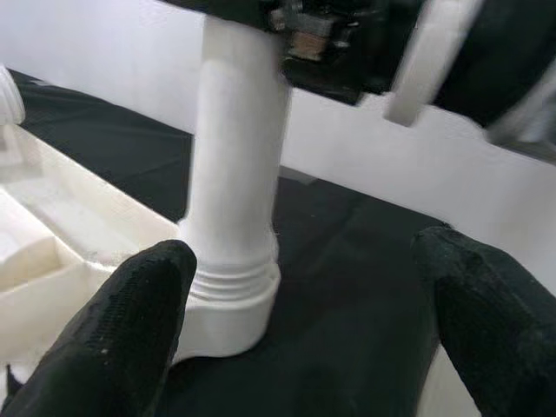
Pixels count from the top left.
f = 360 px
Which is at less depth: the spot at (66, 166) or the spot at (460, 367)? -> the spot at (460, 367)
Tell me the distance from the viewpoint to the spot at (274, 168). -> 16.6 centimeters
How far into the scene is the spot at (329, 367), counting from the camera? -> 20.0 centimeters
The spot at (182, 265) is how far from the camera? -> 8.8 centimeters
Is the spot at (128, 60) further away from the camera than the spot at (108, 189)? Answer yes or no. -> yes
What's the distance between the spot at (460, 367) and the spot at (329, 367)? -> 13.6 centimeters
